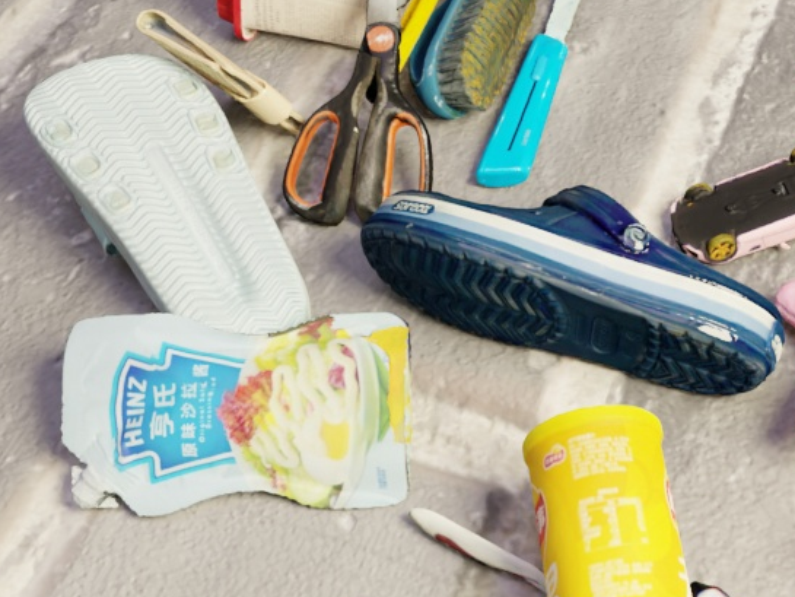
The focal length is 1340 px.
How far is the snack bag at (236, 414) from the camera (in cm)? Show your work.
Edges: (61, 414), (410, 414)
True size ≈ 19.1 cm
Apparent size = 410 - 61 = 349 px
Distance = focal length · true size / apparent size = 1340 · 19.1 / 349 = 73.3 cm
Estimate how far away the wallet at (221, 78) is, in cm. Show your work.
Edges: (141, 12), (301, 129)
True size ≈ 12.8 cm
Apparent size = √((301 - 141)² + (129 - 12)²) = 198 px
Distance = focal length · true size / apparent size = 1340 · 12.8 / 198 = 86.6 cm
